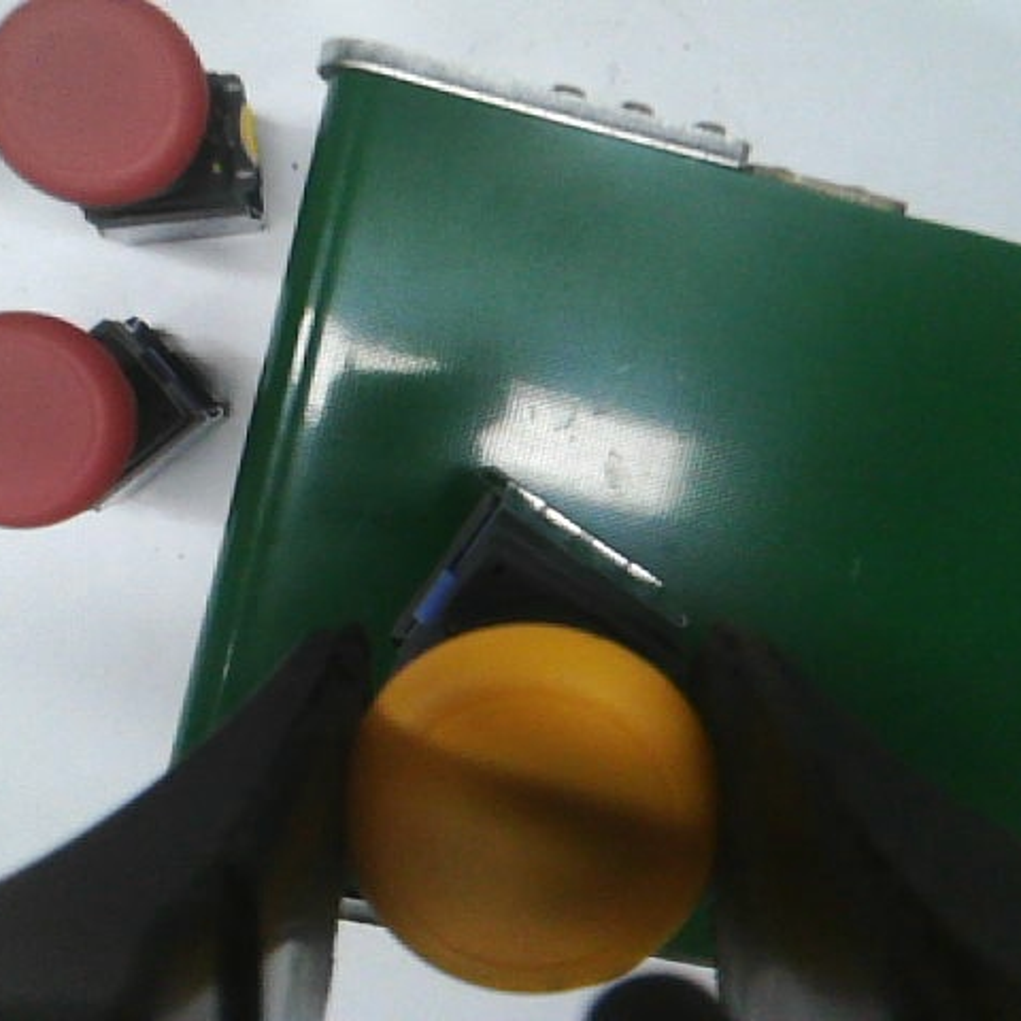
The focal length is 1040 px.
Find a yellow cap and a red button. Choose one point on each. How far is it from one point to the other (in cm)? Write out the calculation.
Yellow cap: pixel (532, 771), depth ≈ 10.8 cm
Red button: pixel (22, 409), depth ≈ 17.9 cm
Offset across the image ≈ 9.6 cm
Depth offset = 17.9 − 10.8 = 7.1 cm
Total distance = √(offset across the image² + depth offset²) = √(9.6² + 7.1²) = 11.9 cm
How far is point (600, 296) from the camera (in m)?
0.193
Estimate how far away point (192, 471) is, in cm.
25.4
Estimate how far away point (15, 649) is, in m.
0.253
